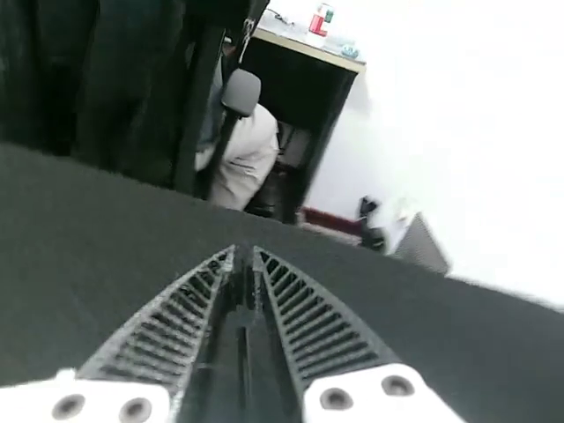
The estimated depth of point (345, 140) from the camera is 1104 millimeters.
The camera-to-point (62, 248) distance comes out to 166 millimeters.
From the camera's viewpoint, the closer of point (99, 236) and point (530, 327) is point (99, 236).
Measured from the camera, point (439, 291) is 215 millimeters away.
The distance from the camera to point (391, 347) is 170 millimeters.
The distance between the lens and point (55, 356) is 127 millimeters.
